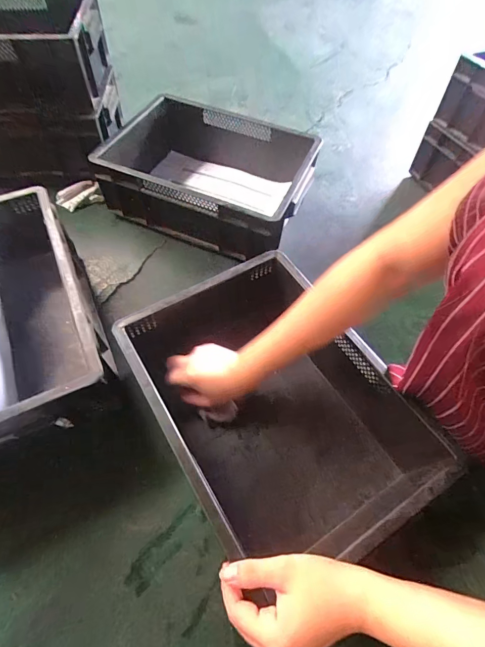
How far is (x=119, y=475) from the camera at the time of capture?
0.43 m

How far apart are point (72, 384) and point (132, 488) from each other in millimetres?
160

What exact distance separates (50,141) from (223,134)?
0.31m

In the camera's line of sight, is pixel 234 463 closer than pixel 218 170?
Yes

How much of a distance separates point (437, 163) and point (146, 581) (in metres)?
0.86

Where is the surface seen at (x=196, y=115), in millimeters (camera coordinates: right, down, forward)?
(-86, -393, 667)

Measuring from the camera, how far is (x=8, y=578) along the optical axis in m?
0.38

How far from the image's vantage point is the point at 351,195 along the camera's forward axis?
755mm

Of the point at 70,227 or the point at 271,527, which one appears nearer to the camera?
the point at 271,527

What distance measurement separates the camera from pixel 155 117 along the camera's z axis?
664 millimetres

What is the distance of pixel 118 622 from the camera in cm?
35.1

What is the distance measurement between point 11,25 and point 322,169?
2.150 ft

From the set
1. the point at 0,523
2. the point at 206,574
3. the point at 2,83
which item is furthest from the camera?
the point at 2,83

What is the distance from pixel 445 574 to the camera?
397 millimetres

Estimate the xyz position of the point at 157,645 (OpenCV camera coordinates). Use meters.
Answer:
(-0.085, 0.322, 0.342)

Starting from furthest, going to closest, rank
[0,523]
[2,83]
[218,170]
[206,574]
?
[218,170] > [2,83] > [0,523] > [206,574]

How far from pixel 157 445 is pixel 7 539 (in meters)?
0.20

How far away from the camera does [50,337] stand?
20.53 inches

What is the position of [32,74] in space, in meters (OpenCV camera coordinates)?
(-0.321, -0.380, 0.539)

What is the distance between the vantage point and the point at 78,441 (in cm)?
43.9

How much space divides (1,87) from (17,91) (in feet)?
0.08

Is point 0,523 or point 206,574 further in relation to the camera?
point 0,523

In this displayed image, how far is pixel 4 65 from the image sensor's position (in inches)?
20.96
